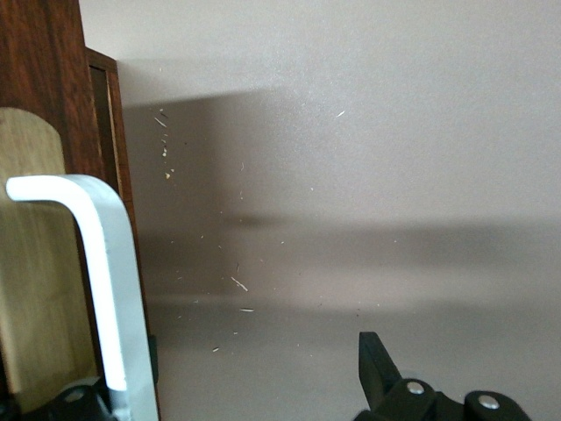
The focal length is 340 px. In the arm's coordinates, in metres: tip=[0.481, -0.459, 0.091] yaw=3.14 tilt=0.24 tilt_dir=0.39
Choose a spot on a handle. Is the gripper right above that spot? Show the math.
Handle: at (102, 280)
Where the gripper would land: (299, 270)
Gap right in the image ≈ -0.027 m
Gap up in the image ≈ 0.055 m (measured parallel to the ground, though from here the point appears below the landing spot)
Image right, in the arm's axes = (cos(yaw), sin(yaw)) = (cos(3.14), sin(3.14)) = (-1.000, 0.002)
Image up, in the arm's axes = (-sin(yaw), cos(yaw)) = (-0.002, -1.000)
Move = gap right × image right + gap up × image up = -0.027 × (-1.000, 0.002) + 0.055 × (-0.002, -1.000) = (0.027, -0.055) m
Goal = tip + move = (0.481, -0.459) + (0.027, -0.055) = (0.508, -0.514) m
Distance to move = √(0.027² + (-0.055)²) = 0.061 m
Lined up (within 0.02 m)? 0.061 ≥ 0.02, so no
